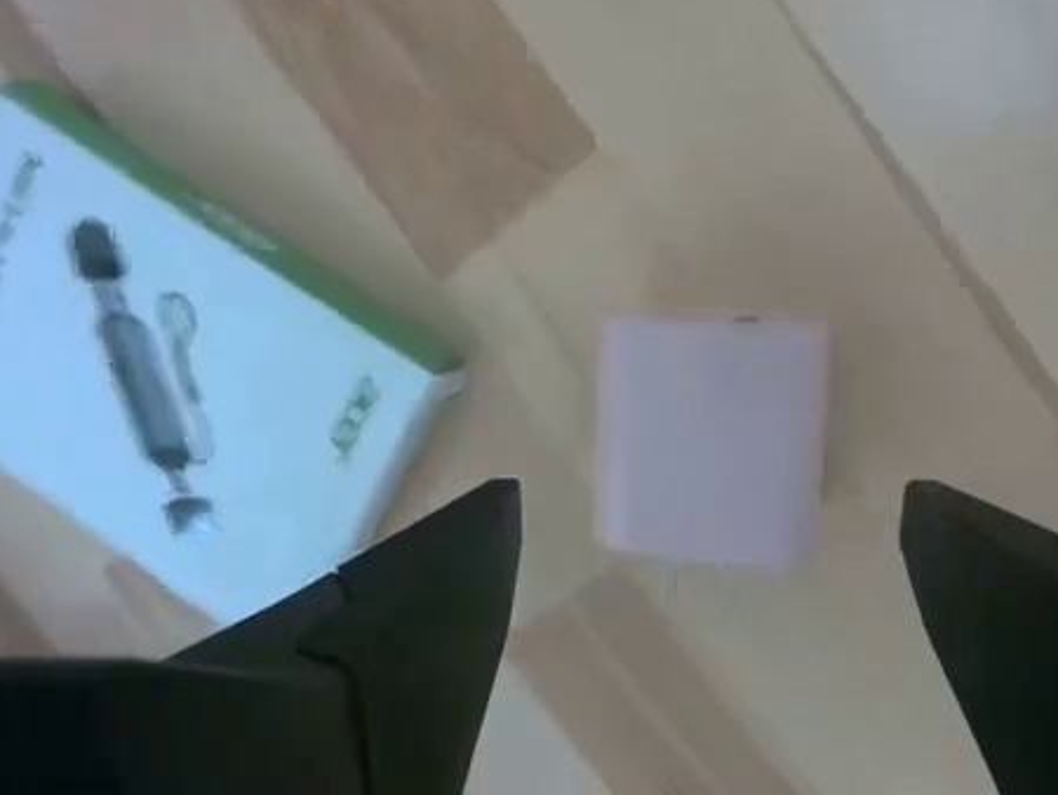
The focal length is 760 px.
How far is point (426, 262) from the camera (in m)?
0.17
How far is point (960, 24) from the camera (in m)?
0.14
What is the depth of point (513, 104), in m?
0.16
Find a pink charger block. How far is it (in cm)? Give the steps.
Location: (711, 441)
Endpoints: (706, 563), (716, 314)
Apparent size = √((716 - 706)² + (563 - 314)²) = 249 px
True size ≈ 4.6 cm
Distance = focal length · true size / apparent size = 760 · 4.6 / 249 = 14.0 cm
